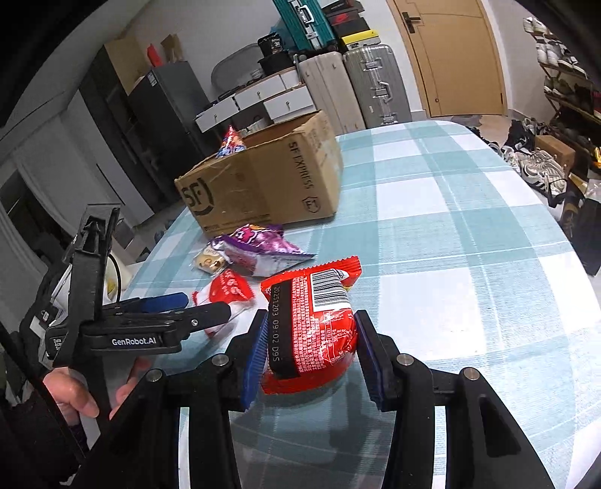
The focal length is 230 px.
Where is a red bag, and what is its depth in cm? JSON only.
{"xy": [311, 340], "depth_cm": 9.8}
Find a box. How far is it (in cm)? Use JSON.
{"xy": [286, 173], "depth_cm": 22.2}
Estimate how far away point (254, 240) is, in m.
0.22
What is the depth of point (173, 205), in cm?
241.0
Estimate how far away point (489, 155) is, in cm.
24.1
